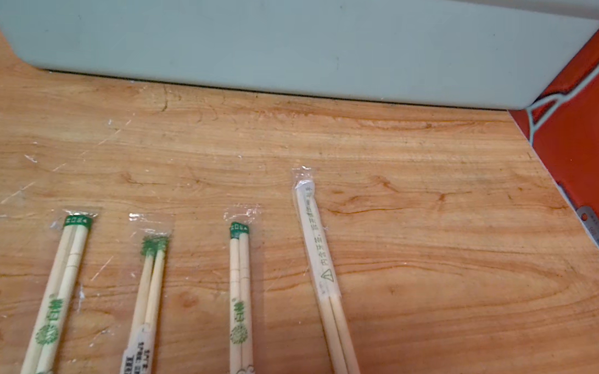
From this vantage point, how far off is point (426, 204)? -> 23.9 centimetres
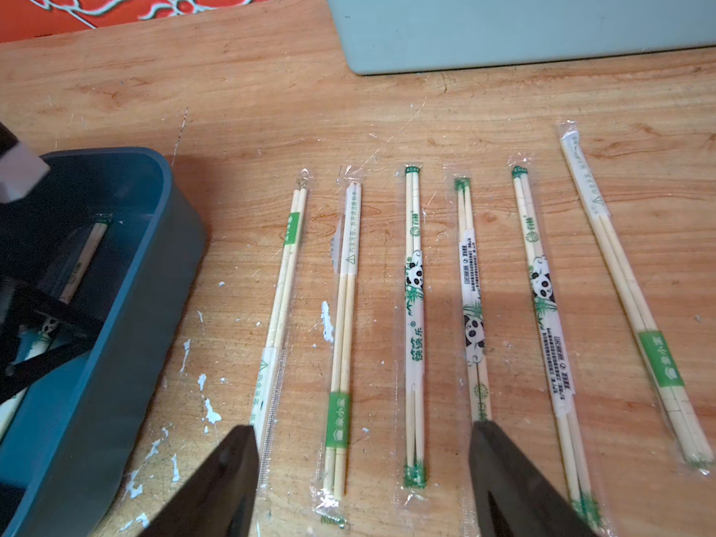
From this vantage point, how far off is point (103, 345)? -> 17.9 centimetres
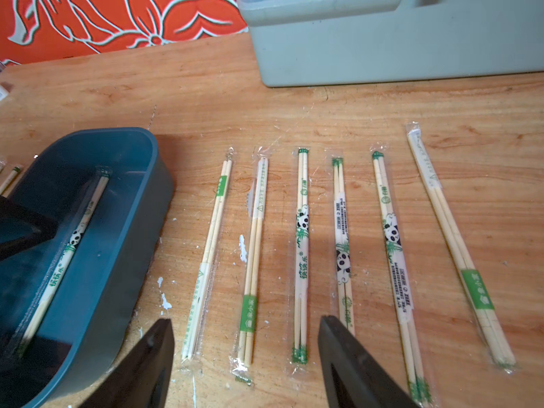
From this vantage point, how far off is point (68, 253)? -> 23.8 centimetres
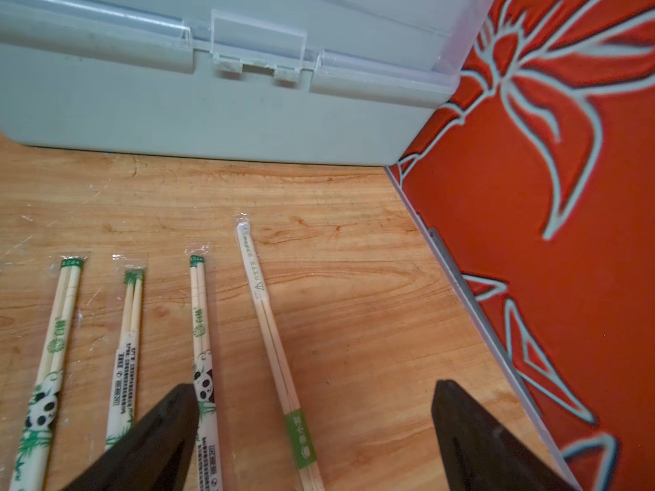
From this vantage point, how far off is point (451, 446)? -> 9.2 centimetres
